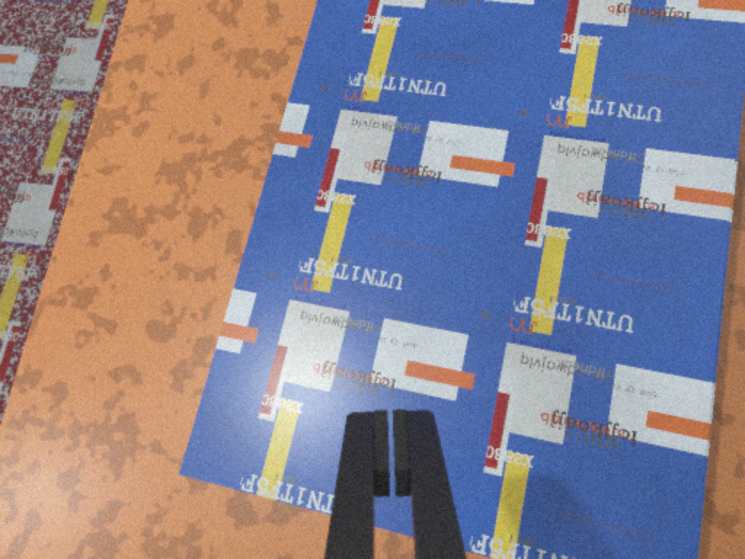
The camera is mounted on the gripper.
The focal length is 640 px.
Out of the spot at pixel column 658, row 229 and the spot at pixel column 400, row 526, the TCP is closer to the spot at pixel column 400, row 526.
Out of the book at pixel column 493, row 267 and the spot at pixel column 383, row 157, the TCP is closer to the book at pixel column 493, row 267.
